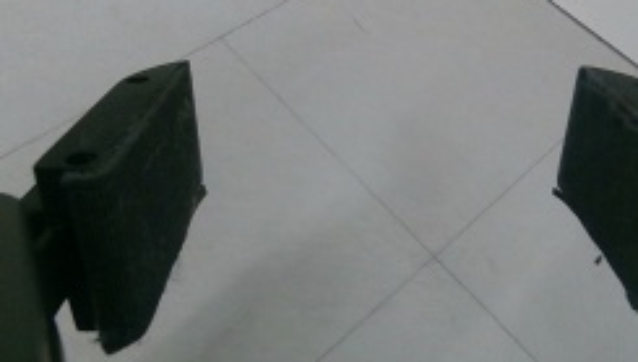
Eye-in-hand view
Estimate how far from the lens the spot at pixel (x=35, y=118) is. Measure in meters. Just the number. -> 0.152
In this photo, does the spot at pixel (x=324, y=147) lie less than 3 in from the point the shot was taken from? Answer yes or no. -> No.
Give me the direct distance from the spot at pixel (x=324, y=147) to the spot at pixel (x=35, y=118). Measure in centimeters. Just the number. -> 7.8
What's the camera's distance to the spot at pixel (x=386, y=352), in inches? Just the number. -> 5.1
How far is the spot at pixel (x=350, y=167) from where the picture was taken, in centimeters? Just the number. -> 15.1
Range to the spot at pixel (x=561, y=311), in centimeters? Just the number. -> 13.6
